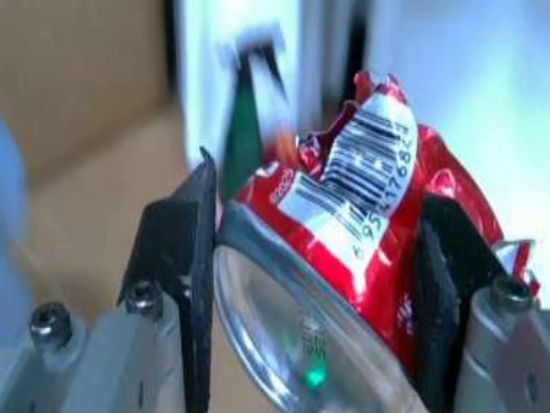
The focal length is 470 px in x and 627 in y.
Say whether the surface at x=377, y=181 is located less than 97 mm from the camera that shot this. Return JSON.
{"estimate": false}
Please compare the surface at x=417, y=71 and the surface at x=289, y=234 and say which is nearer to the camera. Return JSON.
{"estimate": "surface at x=289, y=234"}
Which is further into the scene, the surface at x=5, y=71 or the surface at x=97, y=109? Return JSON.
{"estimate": "surface at x=97, y=109"}
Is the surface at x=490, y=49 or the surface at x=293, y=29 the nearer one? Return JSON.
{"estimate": "surface at x=490, y=49"}
